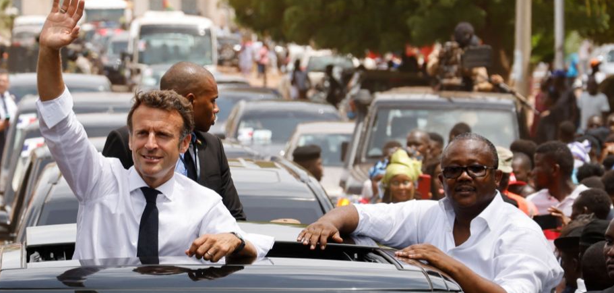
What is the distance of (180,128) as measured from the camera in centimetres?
536

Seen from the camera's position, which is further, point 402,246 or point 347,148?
point 347,148

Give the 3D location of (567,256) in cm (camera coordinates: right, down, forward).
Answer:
(122, 51, 773)

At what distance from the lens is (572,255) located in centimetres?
770

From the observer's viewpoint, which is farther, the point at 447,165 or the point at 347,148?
the point at 347,148

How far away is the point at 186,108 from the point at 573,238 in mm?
2779

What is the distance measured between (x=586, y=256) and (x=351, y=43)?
23478 millimetres

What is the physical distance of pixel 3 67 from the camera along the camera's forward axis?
2169 cm

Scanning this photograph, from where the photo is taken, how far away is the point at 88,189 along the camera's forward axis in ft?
17.6

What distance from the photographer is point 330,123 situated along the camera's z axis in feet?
57.7

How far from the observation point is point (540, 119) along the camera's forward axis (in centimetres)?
2033

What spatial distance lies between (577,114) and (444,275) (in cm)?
1760

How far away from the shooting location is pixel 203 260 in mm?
4804

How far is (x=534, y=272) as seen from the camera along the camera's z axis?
5.42 metres

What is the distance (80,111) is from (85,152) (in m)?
11.0

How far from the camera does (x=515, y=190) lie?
33.0ft

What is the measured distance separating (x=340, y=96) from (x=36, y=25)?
100 ft

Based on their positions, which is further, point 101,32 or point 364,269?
point 101,32

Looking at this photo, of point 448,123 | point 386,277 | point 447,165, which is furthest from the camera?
point 448,123

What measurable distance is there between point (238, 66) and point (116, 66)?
2443 cm

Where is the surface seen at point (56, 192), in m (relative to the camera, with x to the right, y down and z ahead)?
(-1.34, 0.25, 8.72)

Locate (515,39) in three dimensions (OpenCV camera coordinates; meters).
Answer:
(3.52, -1.80, 27.93)

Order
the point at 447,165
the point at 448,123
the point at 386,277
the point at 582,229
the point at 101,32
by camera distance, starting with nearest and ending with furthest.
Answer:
1. the point at 386,277
2. the point at 447,165
3. the point at 582,229
4. the point at 448,123
5. the point at 101,32
